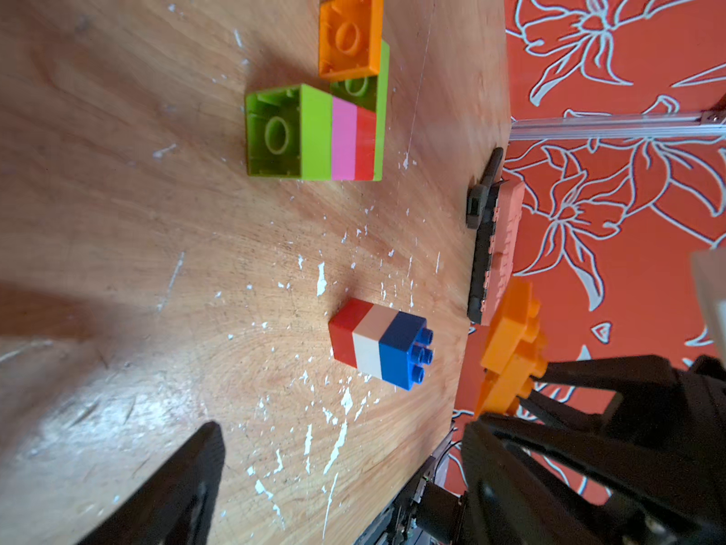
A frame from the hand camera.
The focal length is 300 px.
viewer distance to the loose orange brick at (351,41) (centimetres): 15
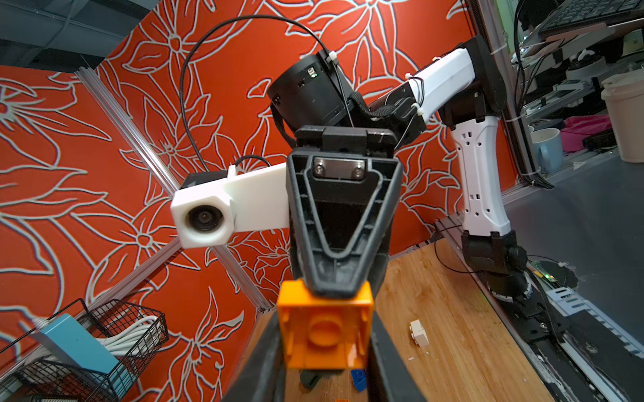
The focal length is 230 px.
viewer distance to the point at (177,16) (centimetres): 61
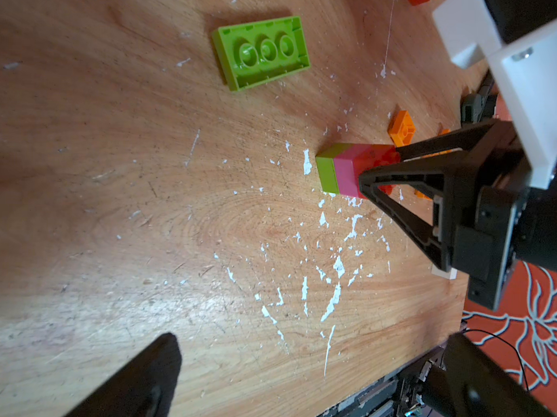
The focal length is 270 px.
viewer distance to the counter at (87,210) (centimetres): 14
